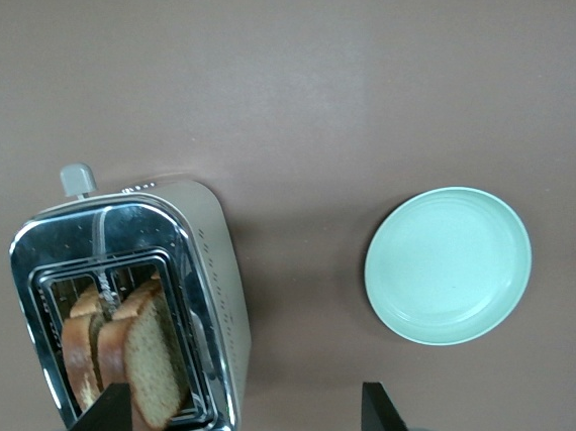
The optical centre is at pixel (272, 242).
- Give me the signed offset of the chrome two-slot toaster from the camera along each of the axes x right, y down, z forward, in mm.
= -83, -9, 295
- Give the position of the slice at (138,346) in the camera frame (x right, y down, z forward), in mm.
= -101, 79, 294
